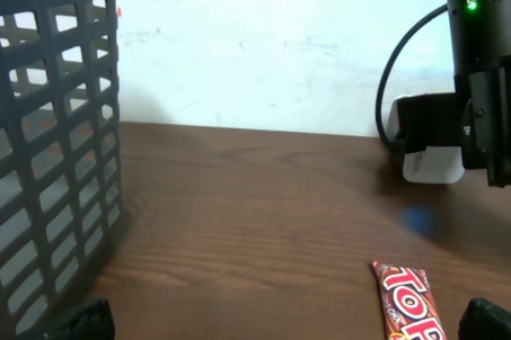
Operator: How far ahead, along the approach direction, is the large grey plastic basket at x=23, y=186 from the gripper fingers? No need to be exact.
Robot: Approx. 0.10 m.
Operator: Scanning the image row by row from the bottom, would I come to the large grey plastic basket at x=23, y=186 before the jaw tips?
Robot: No.
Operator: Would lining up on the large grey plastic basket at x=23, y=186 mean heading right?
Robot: no
